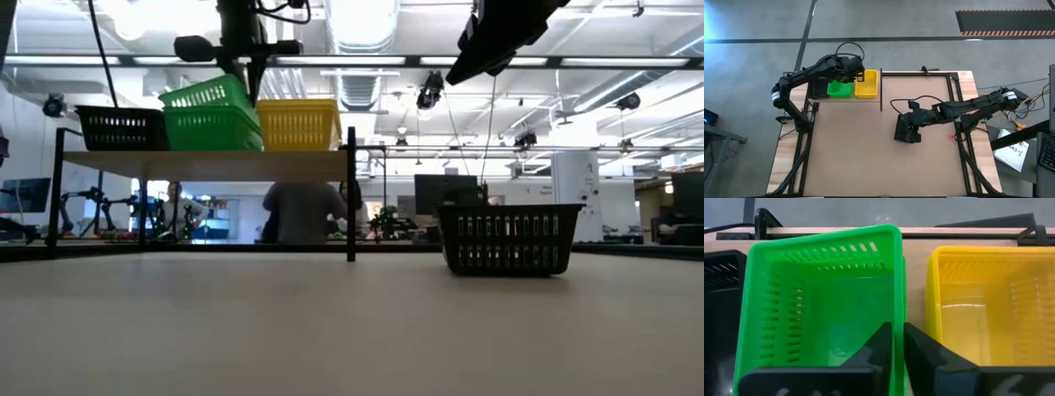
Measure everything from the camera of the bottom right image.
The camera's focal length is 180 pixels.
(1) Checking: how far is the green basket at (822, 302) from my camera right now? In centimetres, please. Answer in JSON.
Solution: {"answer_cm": 17.2}
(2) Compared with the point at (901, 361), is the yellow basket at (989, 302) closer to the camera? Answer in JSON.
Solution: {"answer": false}
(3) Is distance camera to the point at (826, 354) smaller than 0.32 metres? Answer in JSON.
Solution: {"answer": true}
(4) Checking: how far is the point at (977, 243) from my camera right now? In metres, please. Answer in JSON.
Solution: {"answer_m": 0.244}
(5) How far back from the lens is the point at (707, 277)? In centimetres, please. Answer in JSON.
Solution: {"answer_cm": 23.2}
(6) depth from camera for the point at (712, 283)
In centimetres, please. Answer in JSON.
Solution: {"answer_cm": 24.3}
